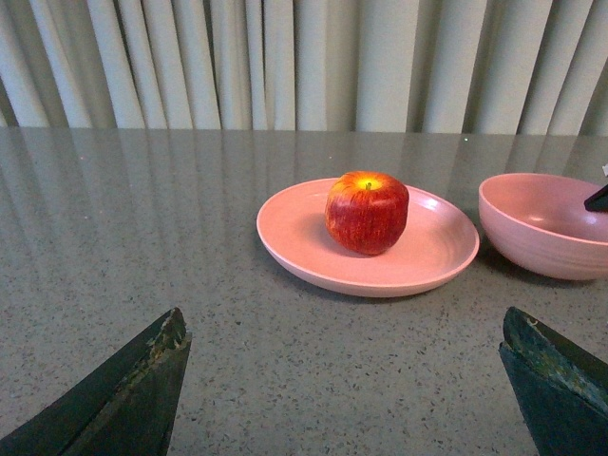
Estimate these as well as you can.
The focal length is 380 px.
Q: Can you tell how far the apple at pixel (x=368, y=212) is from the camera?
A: 29.7 cm.
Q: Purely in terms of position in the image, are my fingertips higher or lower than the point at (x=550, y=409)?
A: Higher.
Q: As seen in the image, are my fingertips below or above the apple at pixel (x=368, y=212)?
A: Below.
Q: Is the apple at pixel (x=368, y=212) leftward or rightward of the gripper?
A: Right.
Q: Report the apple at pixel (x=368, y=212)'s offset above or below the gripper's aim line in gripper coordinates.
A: Down: 6.5 cm.
